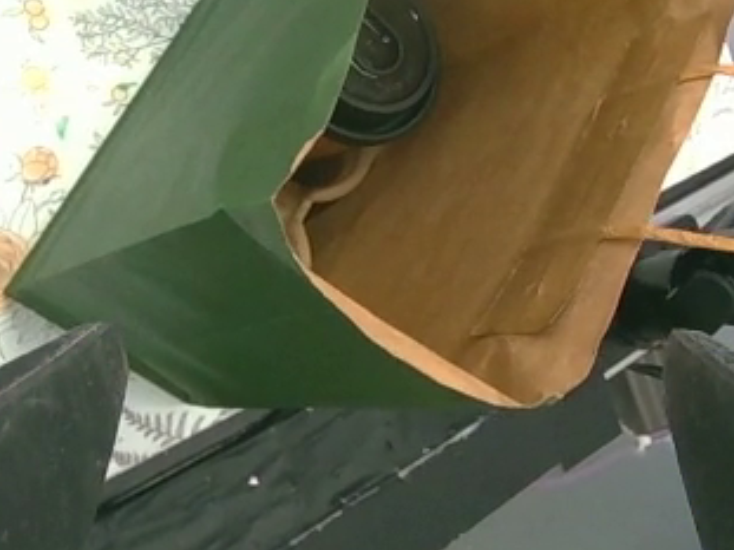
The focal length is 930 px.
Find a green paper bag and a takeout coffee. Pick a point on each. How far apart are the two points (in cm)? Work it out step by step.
Green paper bag: at (206, 185), depth ~ 25.8 cm
Takeout coffee: at (383, 67), depth ~ 42.2 cm
Difference in the image plane ~ 7.8 cm
Depth difference = 42.2 - 25.8 = 16.4 cm
Straight-line distance = sqrt(difference in the image plane**2 + depth difference**2) = sqrt(7.8**2 + 16.4**2) = 18.2 cm
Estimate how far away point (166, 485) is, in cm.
46.7
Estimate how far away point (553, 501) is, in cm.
61.3
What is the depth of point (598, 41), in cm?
39.0
